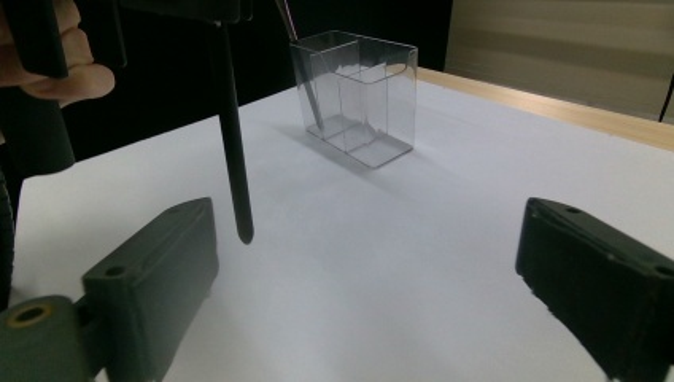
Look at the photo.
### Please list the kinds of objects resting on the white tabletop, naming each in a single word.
Organiser

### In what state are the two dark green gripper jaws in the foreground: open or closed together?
Open, spread apart

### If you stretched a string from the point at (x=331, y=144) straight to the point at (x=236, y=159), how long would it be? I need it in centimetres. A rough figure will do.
24 centimeters

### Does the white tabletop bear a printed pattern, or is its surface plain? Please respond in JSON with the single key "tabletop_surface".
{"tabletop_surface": "plain"}

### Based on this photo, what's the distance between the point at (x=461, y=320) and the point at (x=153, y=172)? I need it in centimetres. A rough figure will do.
34 centimeters

